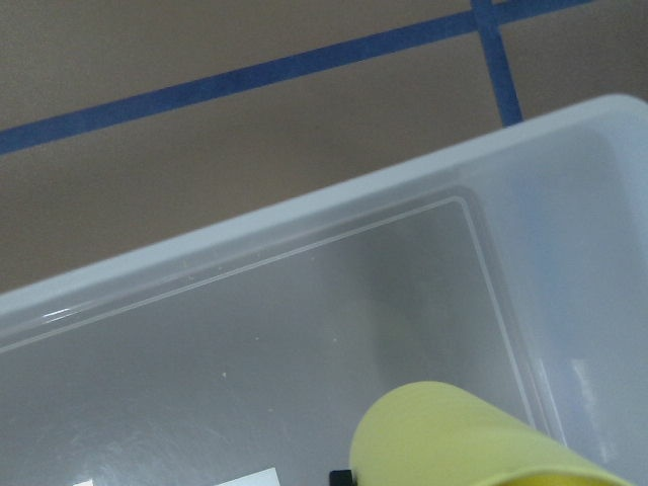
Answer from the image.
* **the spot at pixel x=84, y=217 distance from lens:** 8.0 inches.
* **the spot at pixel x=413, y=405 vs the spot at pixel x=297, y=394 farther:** The spot at pixel x=297, y=394.
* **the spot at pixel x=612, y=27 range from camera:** 8.7 inches.
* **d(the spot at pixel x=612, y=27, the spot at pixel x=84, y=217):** 10.1 inches.
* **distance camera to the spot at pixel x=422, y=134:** 8.4 inches.
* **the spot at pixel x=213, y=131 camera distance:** 8.1 inches.
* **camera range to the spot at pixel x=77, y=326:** 8.0 inches.
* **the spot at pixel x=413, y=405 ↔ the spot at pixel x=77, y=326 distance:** 5.7 inches.
